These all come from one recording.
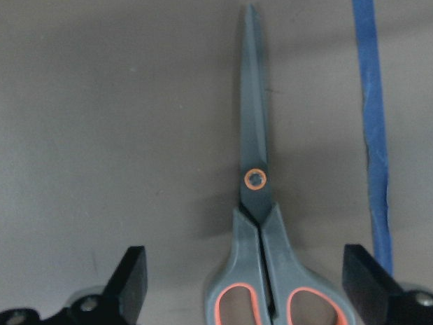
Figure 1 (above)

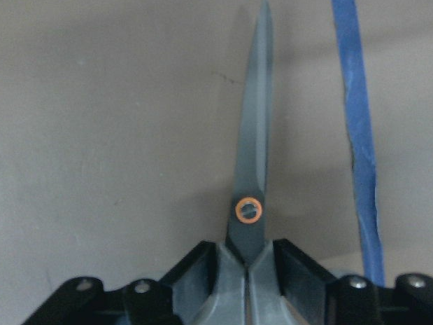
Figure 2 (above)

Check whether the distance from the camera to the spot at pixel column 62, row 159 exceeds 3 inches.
yes
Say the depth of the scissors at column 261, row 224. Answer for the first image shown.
6.7 inches or so.
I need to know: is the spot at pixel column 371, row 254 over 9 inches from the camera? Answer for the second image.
no
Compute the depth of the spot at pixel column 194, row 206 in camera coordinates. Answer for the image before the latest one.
Looks like 6.8 inches.
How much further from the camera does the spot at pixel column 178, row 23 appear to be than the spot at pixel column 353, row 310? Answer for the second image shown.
My estimate is 2.3 inches.
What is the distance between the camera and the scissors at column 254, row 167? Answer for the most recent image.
The scissors at column 254, row 167 sits about 5.7 inches away.
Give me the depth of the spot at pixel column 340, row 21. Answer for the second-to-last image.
6.3 inches from the camera.
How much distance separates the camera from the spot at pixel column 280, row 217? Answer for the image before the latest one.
Roughly 6.6 inches.
